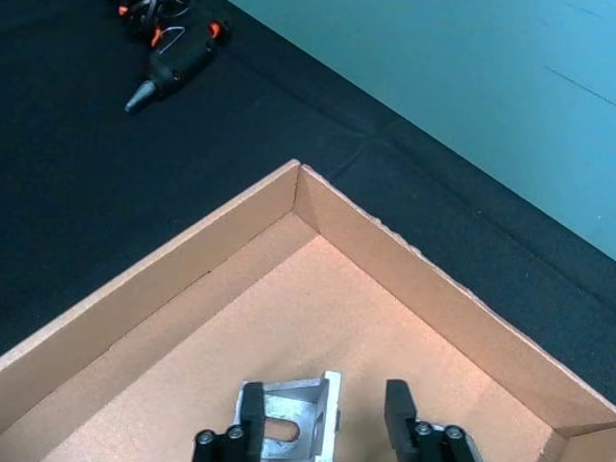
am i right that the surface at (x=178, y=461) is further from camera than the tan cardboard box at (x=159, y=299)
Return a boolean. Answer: false
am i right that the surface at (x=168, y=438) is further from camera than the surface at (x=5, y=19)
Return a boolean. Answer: false
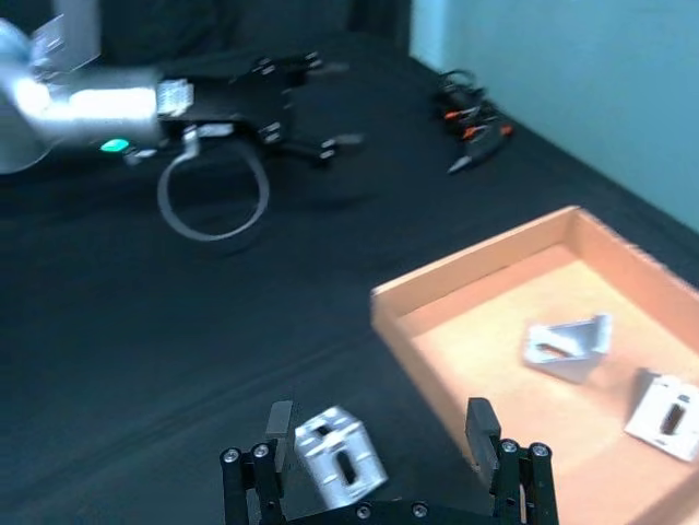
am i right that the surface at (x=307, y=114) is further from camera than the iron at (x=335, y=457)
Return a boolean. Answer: true
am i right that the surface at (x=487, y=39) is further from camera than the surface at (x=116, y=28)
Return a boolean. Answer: true
